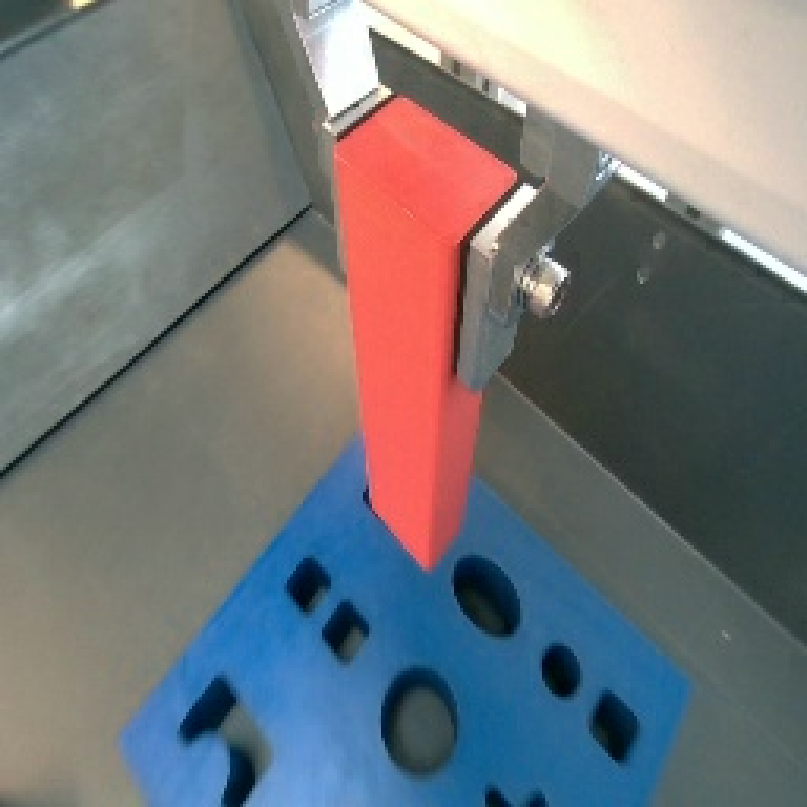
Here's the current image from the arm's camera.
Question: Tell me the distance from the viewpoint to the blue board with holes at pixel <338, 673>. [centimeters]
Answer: It's 27.9 centimetres away.

